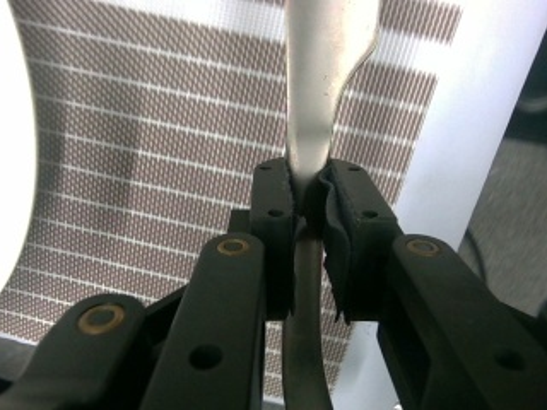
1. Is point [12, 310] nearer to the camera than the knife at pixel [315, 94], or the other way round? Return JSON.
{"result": "knife at pixel [315, 94]"}
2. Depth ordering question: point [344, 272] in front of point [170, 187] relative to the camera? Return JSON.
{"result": true}
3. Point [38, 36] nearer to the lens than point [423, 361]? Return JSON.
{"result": false}
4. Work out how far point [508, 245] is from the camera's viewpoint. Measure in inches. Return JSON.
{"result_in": 6.2}
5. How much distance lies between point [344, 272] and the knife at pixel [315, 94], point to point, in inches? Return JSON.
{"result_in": 1.7}
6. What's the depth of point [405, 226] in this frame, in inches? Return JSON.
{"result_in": 6.0}
